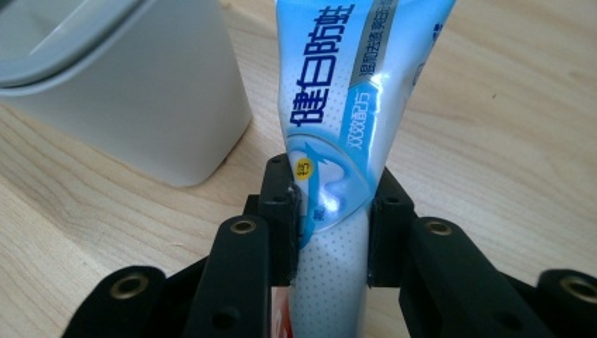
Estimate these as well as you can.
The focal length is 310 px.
depth at the spot at x=573, y=144 (millimeters): 177
depth reading for the blue-and-white toothpaste tube at x=345, y=120 (millimeters): 76
the spot at x=573, y=144 ↔ the blue-and-white toothpaste tube at x=345, y=120 distance (millimeters): 181
closer: the spot at x=542, y=261 or the spot at x=371, y=83: spot at x=371, y=83
camera range to the spot at x=380, y=27 (millimeters): 75
distance from the spot at x=418, y=289 to the spot at x=487, y=42 (millimeters): 197
the spot at x=487, y=42 z-depth (millimeters): 200
